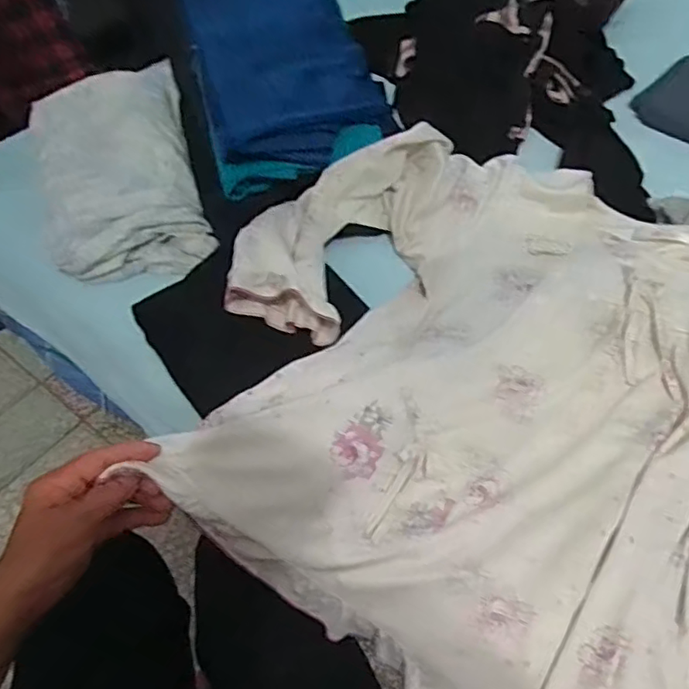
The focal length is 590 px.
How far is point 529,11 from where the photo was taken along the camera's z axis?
0.818m

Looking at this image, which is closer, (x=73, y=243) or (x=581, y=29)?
(x=73, y=243)

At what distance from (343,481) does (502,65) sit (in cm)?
65.3

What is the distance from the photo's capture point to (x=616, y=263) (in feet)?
1.951

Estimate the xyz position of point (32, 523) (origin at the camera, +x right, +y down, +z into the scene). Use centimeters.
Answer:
(-20.9, 12.0, 39.6)

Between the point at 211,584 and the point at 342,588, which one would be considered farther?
the point at 211,584

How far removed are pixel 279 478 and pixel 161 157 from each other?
430mm

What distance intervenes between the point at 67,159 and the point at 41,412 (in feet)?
2.033

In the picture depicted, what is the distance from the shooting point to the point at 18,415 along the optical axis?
3.966ft

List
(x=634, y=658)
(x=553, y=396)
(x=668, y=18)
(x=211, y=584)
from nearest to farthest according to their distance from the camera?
(x=634, y=658)
(x=553, y=396)
(x=211, y=584)
(x=668, y=18)

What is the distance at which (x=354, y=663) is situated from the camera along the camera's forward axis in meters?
0.634

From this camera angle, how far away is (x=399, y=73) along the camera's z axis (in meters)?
0.874

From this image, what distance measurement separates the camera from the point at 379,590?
1.435ft

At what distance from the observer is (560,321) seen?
0.551 metres

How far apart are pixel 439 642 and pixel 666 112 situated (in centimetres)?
72.5

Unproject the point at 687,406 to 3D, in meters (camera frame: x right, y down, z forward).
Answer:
(0.290, 0.053, 0.492)

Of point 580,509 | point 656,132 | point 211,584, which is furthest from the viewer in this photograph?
point 656,132

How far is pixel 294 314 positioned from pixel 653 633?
1.195 feet

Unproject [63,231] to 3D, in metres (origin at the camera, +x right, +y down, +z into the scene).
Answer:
(-0.303, -0.122, 0.655)

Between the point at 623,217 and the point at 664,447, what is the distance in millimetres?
300

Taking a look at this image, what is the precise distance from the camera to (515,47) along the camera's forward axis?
815 mm

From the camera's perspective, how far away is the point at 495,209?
675 mm

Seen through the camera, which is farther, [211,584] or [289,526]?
[211,584]
